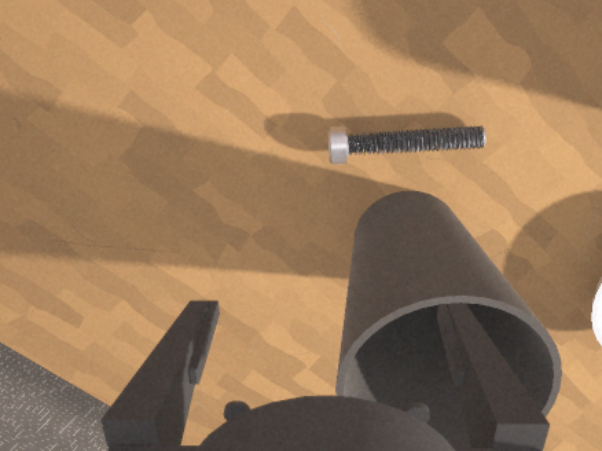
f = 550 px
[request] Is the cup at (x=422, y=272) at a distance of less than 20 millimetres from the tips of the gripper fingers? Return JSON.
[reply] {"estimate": false}
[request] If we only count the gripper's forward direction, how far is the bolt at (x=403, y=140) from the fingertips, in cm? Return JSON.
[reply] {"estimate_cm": 12.1}
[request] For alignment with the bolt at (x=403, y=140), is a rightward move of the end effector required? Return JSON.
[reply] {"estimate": true}
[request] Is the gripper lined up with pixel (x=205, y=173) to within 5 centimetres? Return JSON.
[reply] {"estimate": false}
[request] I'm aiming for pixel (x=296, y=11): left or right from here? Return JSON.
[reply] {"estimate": "left"}
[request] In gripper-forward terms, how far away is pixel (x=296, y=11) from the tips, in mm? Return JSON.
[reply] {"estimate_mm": 134}
